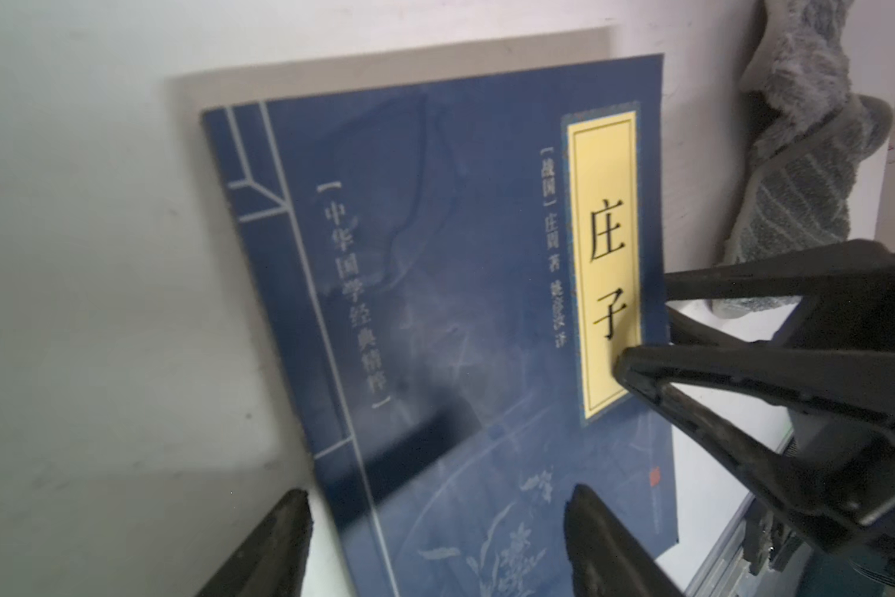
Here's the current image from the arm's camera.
Prompt: Lateral shift needed to align the end effector with the yellow title label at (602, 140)?
Options: left: 5 centimetres | right: 5 centimetres
Response: right: 5 centimetres

Prompt: how far up or down should you move the gripper, in its own frame, to line up on the yellow title label?
Options: up: 7 centimetres | down: 7 centimetres
Response: up: 7 centimetres

Prompt: Required end-effector translation to the book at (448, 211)?
Options: right: 0 centimetres, up: 6 centimetres and forward: 3 centimetres | right: 0 centimetres, down: 6 centimetres and forward: 3 centimetres
Response: right: 0 centimetres, up: 6 centimetres and forward: 3 centimetres

Prompt: Along the gripper's pointing direction, would the yellow title label lie beyond a 3.1 centimetres advance?
Options: No | Yes
Response: Yes

